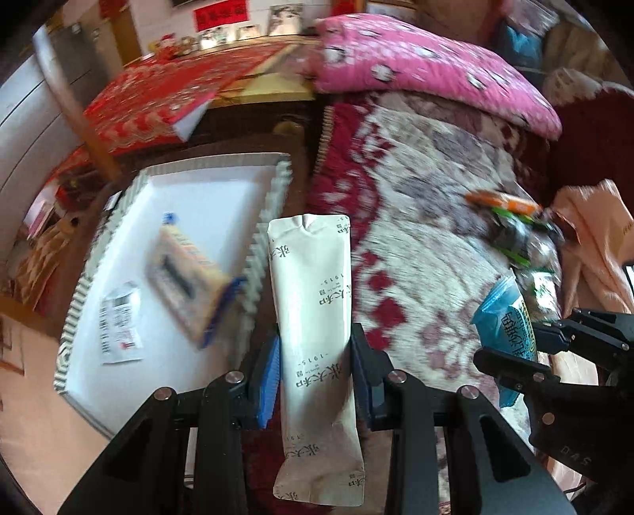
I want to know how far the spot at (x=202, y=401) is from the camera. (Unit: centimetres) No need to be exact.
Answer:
6 cm
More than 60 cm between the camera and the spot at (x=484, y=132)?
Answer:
no
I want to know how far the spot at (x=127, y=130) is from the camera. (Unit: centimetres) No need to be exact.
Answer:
47 cm
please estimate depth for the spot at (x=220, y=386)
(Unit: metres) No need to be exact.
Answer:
0.07 m
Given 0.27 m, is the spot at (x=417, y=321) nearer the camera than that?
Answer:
yes
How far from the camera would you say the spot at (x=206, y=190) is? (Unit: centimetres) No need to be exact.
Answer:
28 cm
